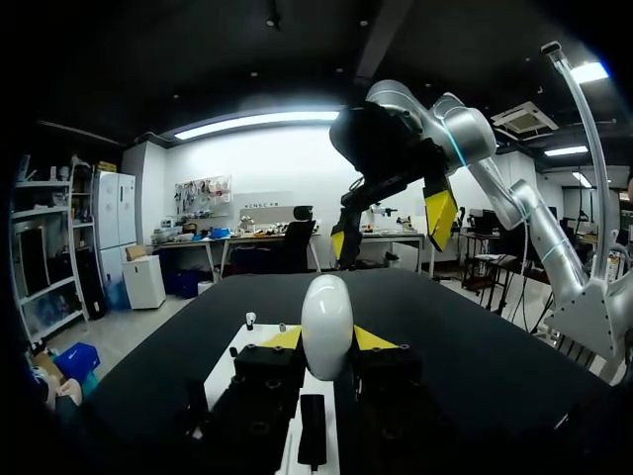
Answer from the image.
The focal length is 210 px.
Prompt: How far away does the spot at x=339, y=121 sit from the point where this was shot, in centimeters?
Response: About 18.5 cm.

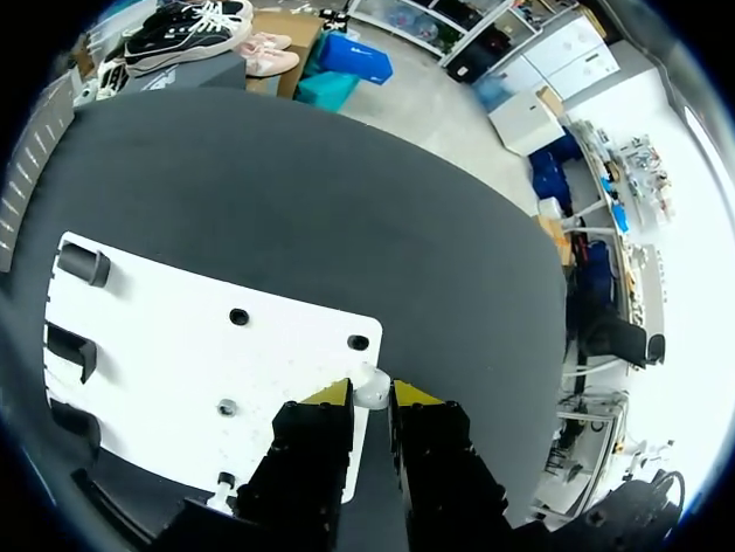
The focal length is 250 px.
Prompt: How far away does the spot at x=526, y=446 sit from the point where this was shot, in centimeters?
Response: About 24.1 cm.

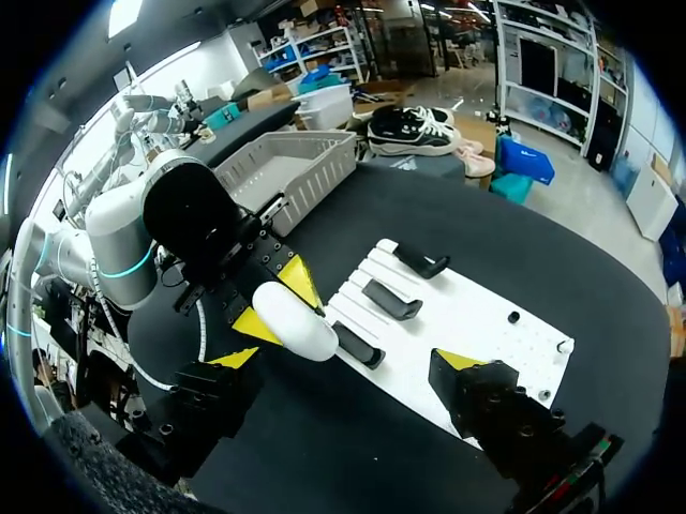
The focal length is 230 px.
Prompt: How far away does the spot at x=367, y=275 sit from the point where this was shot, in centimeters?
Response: About 28.4 cm.

